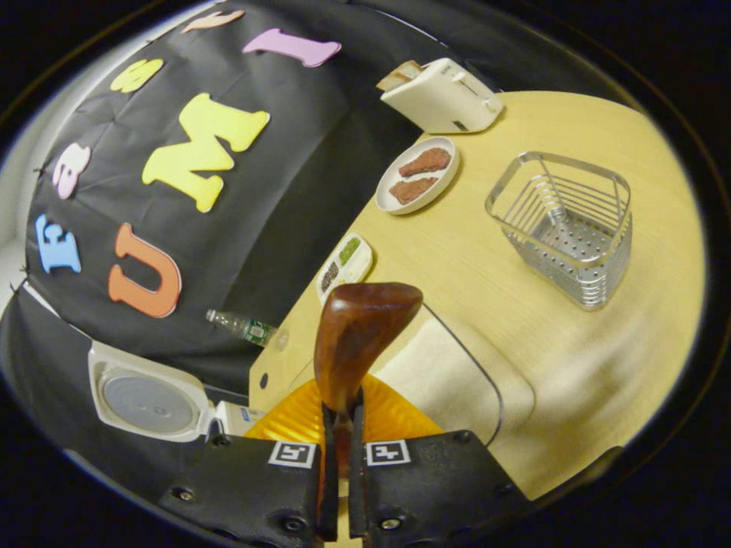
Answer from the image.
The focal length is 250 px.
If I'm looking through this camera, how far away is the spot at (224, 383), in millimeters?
757 millimeters.
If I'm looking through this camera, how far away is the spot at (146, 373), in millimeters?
210 millimeters.
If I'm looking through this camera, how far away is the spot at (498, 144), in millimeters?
309 millimeters.
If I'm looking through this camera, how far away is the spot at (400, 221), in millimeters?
447 millimeters.
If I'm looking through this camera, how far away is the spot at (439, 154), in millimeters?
404 millimeters.
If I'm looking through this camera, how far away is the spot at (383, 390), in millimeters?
114 millimeters.
